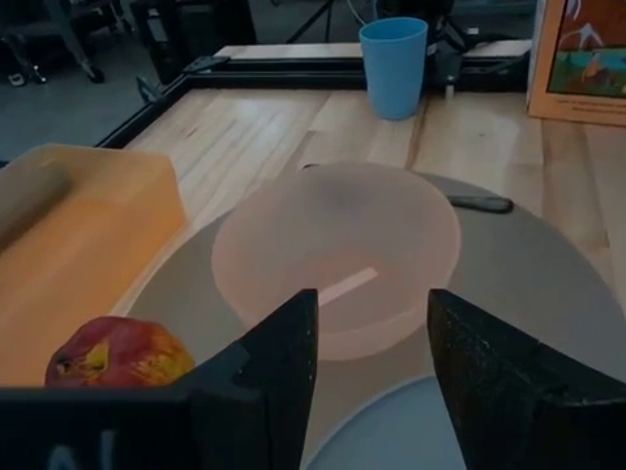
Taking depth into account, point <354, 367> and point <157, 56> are 3.18 meters apart.
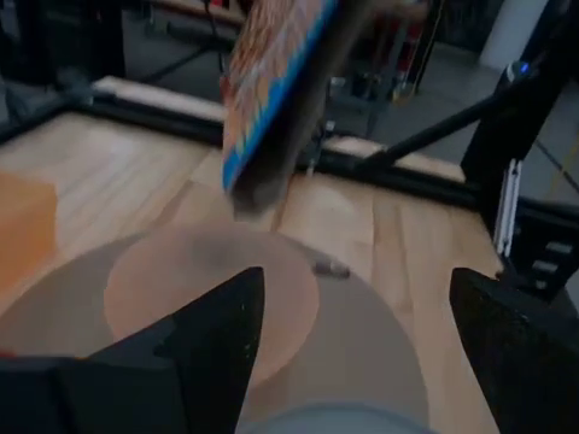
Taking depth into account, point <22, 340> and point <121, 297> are 0.09 meters apart.
